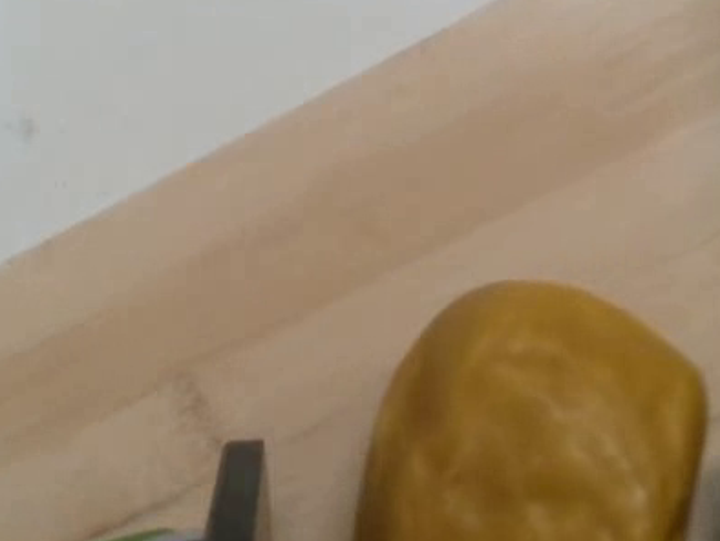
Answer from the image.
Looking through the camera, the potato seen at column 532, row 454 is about 7.6 in away.
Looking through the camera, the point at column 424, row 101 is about 10.0 in away.
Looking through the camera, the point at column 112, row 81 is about 10.9 in away.
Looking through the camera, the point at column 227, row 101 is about 10.6 in away.
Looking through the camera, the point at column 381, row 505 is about 7.9 in away.
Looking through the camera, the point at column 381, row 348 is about 9.6 in away.
